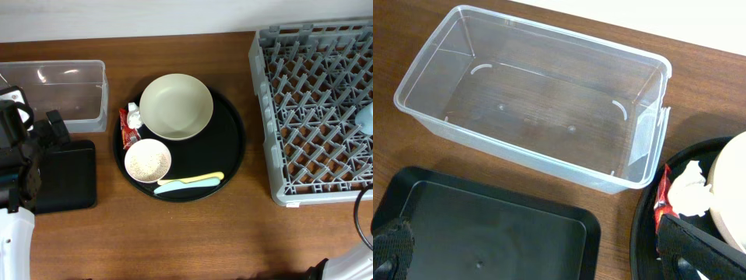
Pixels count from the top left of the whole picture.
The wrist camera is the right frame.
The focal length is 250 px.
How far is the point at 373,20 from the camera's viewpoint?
45.8 cm

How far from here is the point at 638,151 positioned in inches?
13.31

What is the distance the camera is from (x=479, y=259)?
1.016ft

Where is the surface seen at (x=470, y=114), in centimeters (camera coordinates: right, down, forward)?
(-14.3, -4.2, 39.4)

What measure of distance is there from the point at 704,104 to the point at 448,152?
1.380 ft

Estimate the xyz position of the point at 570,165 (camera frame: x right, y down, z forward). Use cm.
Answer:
(1.1, 2.8, 27.2)

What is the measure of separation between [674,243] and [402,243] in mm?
94

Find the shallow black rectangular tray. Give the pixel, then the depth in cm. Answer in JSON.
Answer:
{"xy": [498, 234], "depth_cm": 32.4}

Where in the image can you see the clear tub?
[529, 102]

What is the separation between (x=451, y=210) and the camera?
0.330m

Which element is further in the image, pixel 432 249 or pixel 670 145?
pixel 670 145

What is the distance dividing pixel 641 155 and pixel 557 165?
0.109 m

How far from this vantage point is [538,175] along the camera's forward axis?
1.193 feet

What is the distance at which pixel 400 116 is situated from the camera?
0.381 meters

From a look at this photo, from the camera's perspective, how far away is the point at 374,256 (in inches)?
2.72

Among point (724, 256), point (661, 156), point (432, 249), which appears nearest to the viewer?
point (724, 256)

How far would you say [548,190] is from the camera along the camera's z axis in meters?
0.356

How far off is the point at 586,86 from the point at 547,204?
0.685 ft

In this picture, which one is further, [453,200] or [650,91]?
[650,91]
